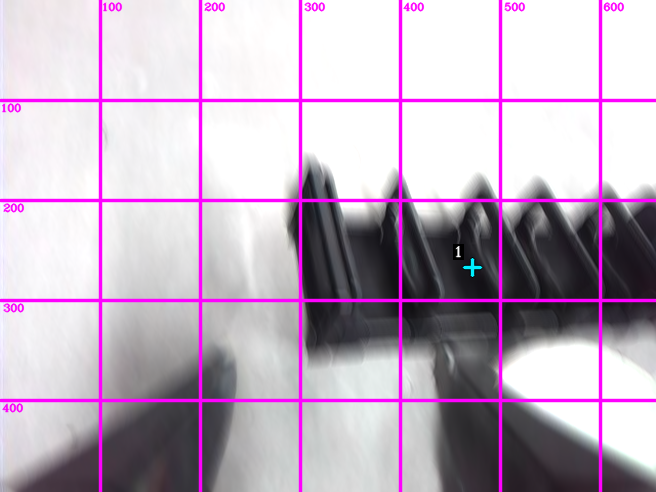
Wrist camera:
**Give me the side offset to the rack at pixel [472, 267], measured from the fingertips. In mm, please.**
121 millimeters right.

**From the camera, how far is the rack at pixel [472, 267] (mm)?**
419 millimeters.

